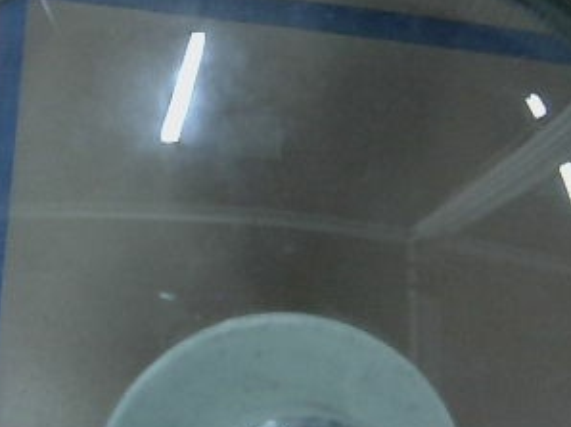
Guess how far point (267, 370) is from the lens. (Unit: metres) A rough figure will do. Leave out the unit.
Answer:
0.16
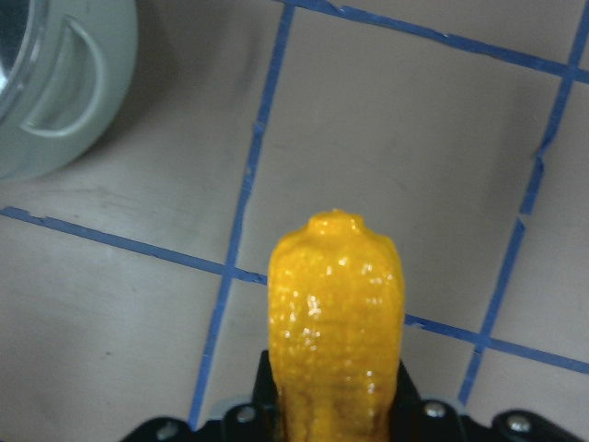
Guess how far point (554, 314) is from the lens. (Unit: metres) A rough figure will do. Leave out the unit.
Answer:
0.38
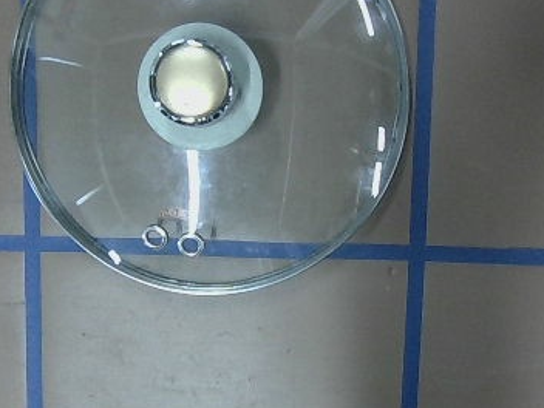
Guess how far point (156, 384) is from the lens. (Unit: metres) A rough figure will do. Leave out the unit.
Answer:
0.45
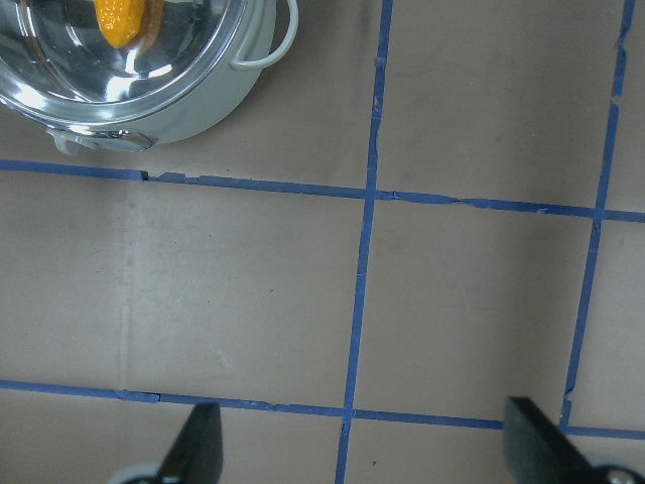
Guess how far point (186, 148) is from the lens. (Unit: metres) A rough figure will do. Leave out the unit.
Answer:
0.47
